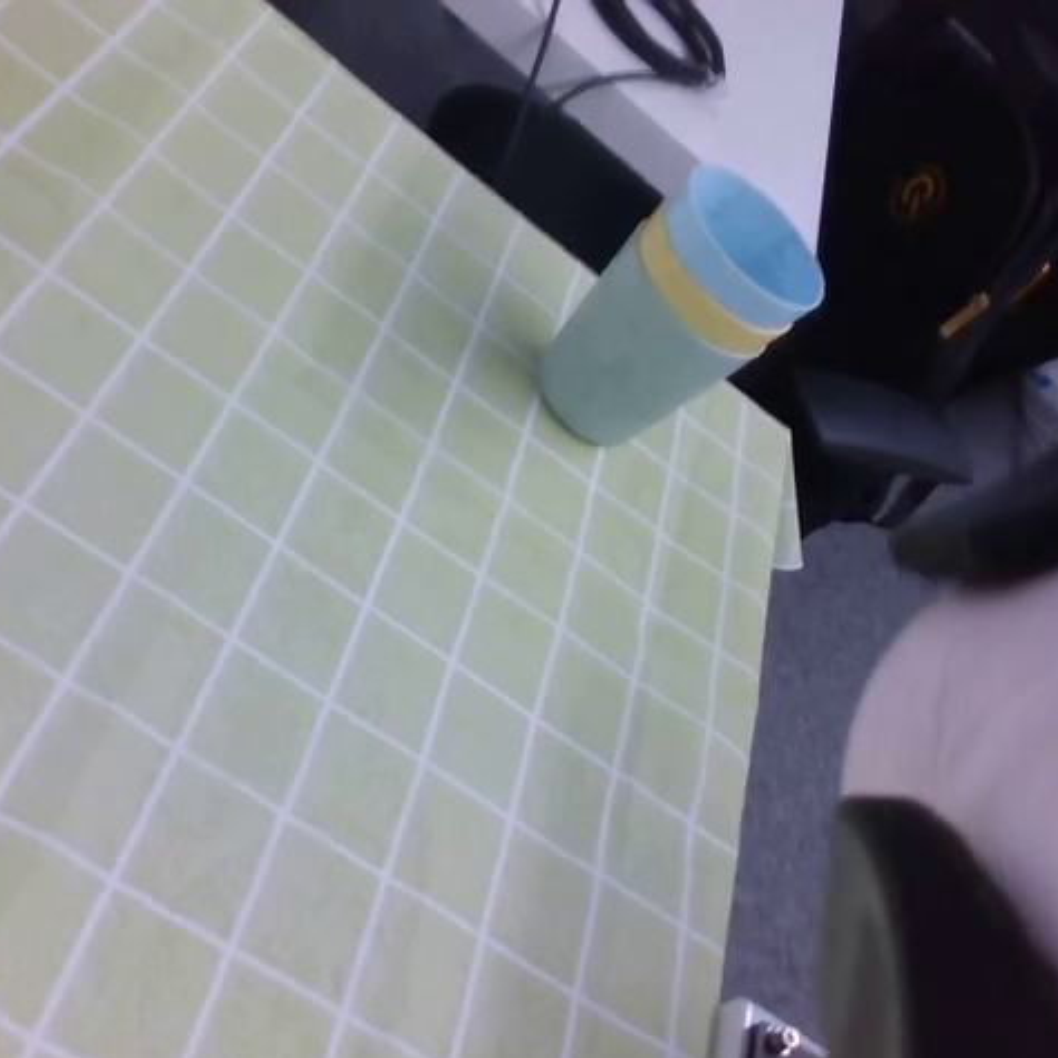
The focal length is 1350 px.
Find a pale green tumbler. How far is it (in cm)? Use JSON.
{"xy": [672, 313], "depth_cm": 53.0}
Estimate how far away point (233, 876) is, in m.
0.37
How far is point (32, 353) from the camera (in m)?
0.43
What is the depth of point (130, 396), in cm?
44.9
